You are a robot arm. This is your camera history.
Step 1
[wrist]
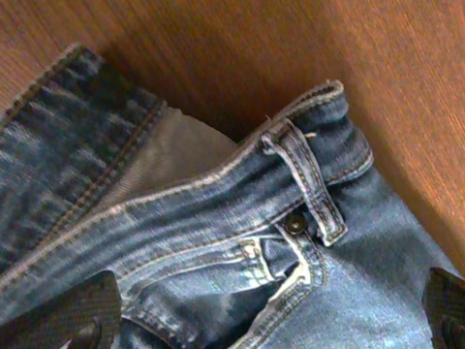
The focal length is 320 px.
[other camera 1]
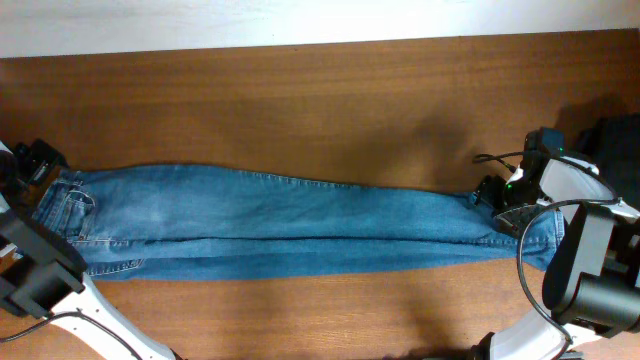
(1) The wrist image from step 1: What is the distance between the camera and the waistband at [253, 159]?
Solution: 4.9 inches
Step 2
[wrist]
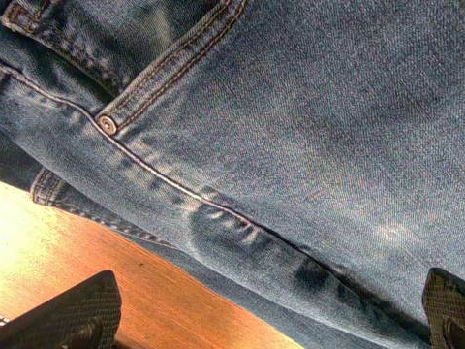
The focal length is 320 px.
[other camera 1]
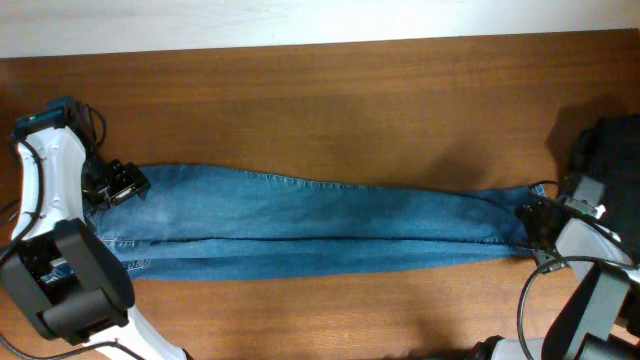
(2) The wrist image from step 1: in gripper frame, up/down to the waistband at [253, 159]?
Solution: up: 0.9 inches
